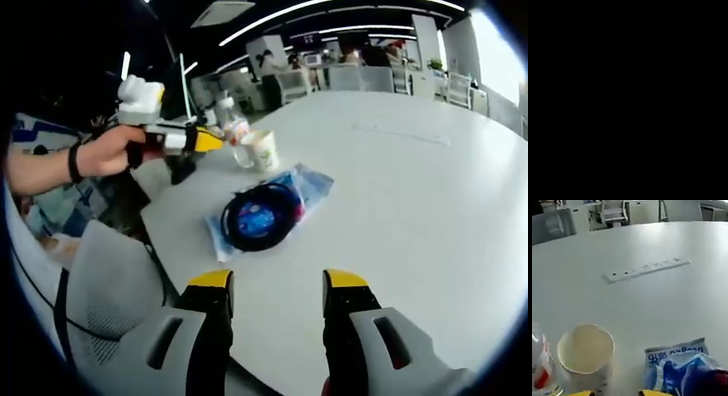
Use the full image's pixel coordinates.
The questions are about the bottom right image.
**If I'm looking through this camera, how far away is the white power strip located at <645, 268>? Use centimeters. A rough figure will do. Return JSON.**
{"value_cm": 55}

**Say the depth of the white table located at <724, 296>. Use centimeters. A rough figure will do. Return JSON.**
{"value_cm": 42}

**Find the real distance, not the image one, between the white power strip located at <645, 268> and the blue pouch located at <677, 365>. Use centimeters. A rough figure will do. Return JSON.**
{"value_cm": 36}

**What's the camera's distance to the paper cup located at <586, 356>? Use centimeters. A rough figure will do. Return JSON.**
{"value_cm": 22}

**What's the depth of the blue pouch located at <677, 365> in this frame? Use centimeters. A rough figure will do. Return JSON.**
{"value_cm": 23}

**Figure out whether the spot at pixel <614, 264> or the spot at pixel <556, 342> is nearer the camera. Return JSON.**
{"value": "spot at pixel <556, 342>"}

